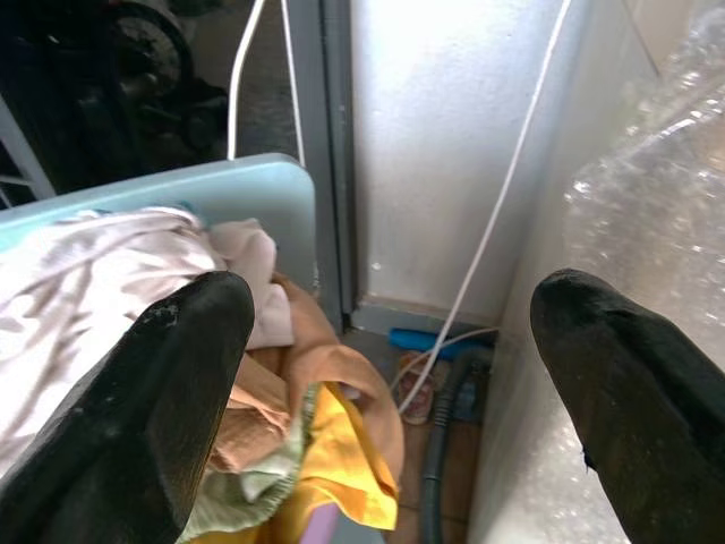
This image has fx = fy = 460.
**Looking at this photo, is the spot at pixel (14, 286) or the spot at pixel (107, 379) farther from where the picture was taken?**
the spot at pixel (14, 286)

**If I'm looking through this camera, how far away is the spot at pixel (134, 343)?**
2.6 inches

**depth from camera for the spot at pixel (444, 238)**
35.7 inches

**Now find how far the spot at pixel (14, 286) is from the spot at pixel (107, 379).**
9.3 inches

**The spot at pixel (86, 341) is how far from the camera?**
9.2 inches

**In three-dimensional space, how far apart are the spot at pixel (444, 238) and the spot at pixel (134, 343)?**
33.9 inches

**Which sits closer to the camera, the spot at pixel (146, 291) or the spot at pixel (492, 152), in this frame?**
the spot at pixel (146, 291)

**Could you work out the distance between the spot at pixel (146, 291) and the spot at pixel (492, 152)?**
26.1 inches

